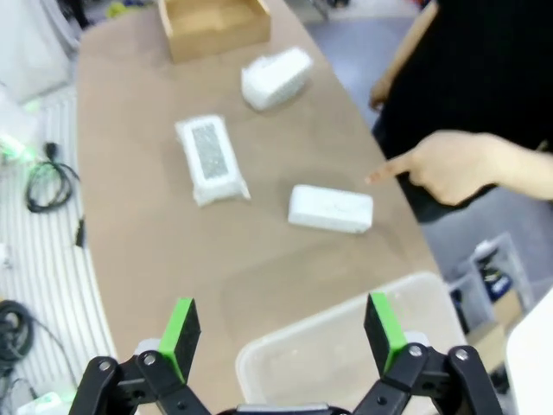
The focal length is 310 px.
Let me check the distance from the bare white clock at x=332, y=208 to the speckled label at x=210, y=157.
~21.7cm
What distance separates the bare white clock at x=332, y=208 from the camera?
48.7cm, roughly.
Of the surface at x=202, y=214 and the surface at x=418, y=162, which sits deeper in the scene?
My answer is the surface at x=202, y=214.
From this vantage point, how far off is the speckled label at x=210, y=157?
Somewhere near 51.5cm.
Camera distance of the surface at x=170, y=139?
The depth is 58.4cm.
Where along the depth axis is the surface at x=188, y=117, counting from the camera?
It's roughly 60.5cm from the lens.
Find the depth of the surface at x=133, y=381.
It's about 8.6cm away.
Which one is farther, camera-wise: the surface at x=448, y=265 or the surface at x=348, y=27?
The more distant is the surface at x=348, y=27.
